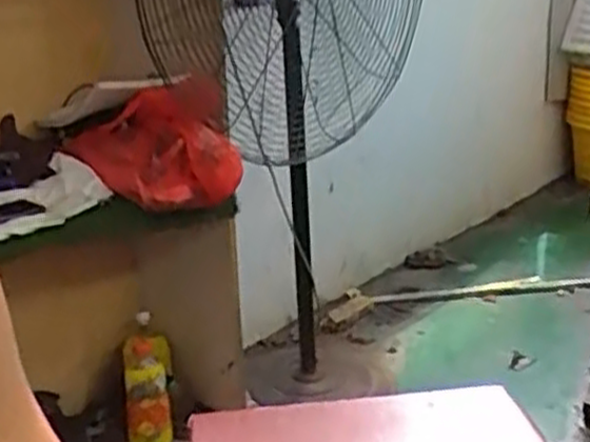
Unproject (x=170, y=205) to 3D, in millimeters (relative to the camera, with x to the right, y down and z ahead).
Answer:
(-219, -27, 1478)

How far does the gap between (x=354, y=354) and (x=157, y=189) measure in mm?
960

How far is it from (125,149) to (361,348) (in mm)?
1026

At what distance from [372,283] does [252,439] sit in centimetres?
192.6

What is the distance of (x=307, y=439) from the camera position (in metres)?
0.90

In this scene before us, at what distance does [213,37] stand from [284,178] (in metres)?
0.46

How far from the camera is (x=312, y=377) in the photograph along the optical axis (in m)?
2.06

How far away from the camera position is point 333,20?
177.8cm

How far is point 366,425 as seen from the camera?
879 mm

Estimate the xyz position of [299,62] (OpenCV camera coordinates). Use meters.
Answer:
(0.010, -0.333, 1.761)

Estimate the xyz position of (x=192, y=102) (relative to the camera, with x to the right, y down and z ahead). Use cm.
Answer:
(-17.9, -20.7, 147.2)

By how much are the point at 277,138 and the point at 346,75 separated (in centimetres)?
24.4

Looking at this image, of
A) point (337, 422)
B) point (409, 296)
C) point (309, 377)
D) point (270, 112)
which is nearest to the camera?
point (337, 422)

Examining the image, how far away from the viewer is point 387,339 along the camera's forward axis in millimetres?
2408

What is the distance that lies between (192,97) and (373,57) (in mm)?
612

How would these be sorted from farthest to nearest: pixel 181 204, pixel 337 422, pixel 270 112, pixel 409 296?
pixel 409 296 → pixel 270 112 → pixel 181 204 → pixel 337 422

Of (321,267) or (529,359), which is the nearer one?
(529,359)

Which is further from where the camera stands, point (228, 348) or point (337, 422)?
point (228, 348)

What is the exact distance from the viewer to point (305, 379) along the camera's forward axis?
2.07 metres

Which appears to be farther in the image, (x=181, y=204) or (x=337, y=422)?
(x=181, y=204)

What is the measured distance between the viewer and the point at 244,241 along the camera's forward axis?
209.3 cm

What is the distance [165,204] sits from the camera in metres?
1.46

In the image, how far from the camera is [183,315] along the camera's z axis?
182.6 cm
